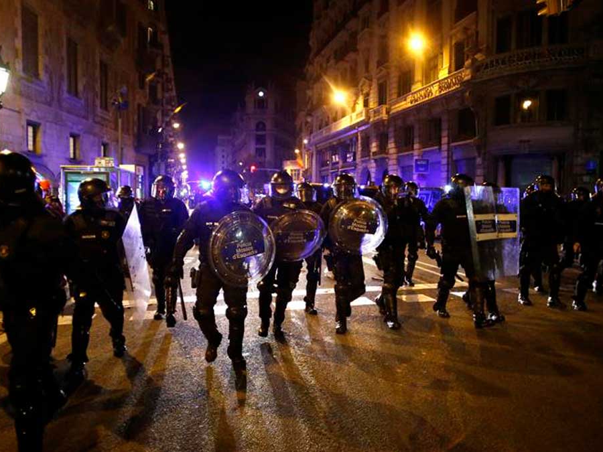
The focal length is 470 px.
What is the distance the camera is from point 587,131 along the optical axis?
78.3 feet

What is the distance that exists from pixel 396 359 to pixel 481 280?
2.03 m

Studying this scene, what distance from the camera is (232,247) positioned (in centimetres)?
478

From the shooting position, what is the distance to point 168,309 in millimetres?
6282

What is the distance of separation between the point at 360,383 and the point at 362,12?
145ft

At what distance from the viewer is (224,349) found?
5798mm

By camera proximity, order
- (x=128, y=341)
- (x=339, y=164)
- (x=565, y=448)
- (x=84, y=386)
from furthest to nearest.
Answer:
1. (x=339, y=164)
2. (x=128, y=341)
3. (x=84, y=386)
4. (x=565, y=448)

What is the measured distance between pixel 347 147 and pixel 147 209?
44048 millimetres

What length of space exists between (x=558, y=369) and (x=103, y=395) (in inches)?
184

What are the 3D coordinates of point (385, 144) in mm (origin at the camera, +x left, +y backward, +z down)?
(-7131, -40136, -6911)

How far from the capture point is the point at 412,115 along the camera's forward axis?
3471 centimetres

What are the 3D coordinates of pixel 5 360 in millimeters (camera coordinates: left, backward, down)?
(3424, -5211, 1556)

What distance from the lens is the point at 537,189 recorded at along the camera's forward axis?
8.31 meters

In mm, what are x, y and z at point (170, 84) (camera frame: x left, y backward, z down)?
(16513, -57859, -17876)

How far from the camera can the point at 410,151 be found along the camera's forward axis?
116 ft

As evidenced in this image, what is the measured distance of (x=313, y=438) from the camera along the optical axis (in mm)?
3558

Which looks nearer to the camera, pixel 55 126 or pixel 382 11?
pixel 55 126

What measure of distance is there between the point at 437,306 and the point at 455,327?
0.70m

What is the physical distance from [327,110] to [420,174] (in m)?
27.8

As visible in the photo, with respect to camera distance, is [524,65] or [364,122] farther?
[364,122]

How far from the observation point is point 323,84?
187 feet

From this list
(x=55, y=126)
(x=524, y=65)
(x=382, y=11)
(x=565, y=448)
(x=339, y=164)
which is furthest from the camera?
(x=339, y=164)

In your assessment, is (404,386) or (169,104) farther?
(169,104)
